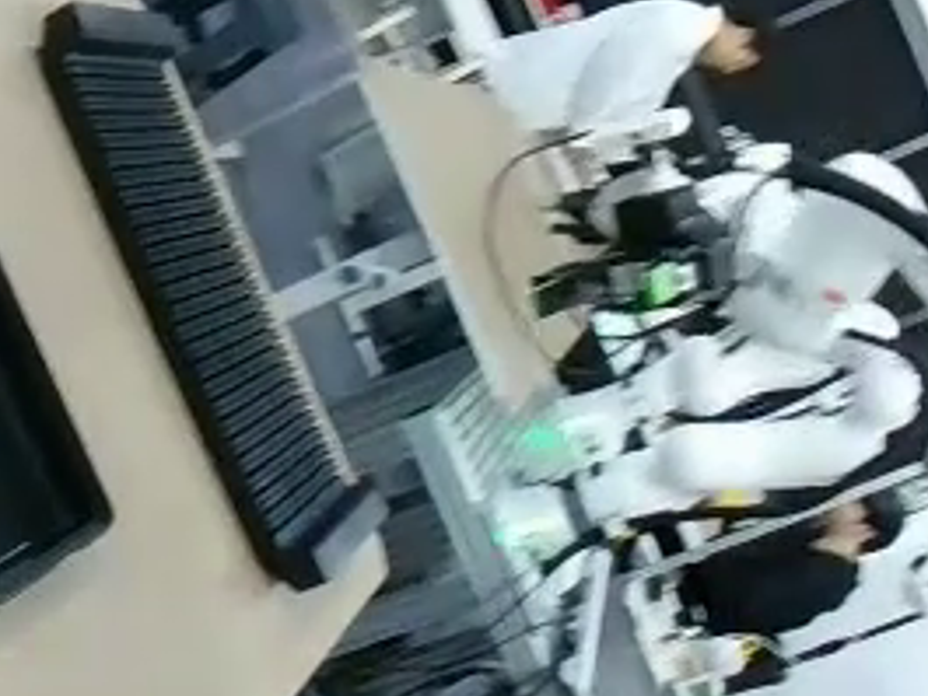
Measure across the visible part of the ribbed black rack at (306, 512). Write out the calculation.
Real size ~ 48.2 cm
Opposite edges: (89, 9), (337, 572)
Apparent size = sqrt((337 - 89)**2 + (572 - 9)**2) = 615 px
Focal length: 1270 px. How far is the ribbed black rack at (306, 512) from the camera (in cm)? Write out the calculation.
Depth = focal length * real size / apparent size = 1270 * 48.2 / 615 = 99.5 cm
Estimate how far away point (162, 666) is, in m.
0.832
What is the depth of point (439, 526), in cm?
195.1
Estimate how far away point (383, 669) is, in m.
2.273
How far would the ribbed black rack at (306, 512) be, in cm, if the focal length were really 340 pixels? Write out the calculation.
Depth = focal length * real size / apparent size = 340 * 48.2 / 615 = 26.6 cm
